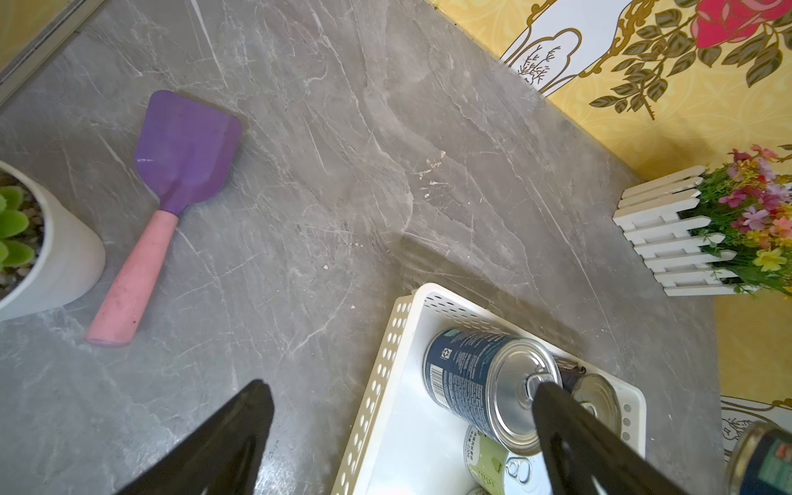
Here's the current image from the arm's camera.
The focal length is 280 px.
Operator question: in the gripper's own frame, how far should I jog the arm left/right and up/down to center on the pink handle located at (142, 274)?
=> Left 200mm, down 32mm.
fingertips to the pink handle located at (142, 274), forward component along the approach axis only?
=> 120mm.
